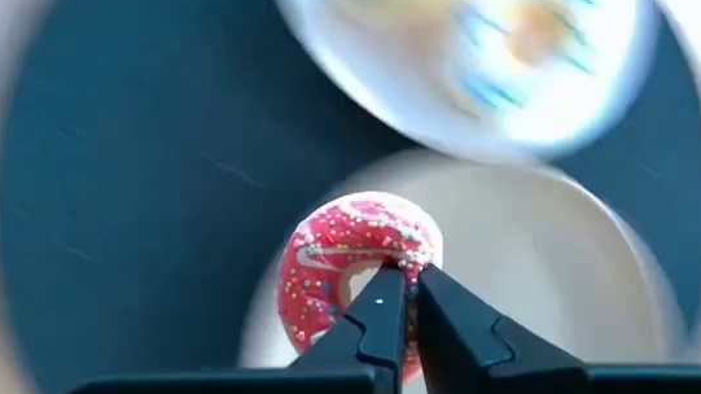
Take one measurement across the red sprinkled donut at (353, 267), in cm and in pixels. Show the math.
True size ≈ 4.4 cm
Edges: (277, 296), (430, 219)
Apparent size = sqrt((430 - 277)^2 + (296 - 219)^2) = 171 px
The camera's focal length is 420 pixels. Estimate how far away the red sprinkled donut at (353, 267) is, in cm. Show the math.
Distance from the camera = focal length * true size / apparent size = 420 * 4.4 / 171 = 10.8 cm
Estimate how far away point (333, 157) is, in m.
0.202
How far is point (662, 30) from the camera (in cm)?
25.7
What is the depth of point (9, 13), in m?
0.171
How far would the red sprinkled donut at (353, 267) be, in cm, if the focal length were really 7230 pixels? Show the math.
Distance from the camera = focal length * true size / apparent size = 7230 * 4.4 / 171 = 186.0 cm
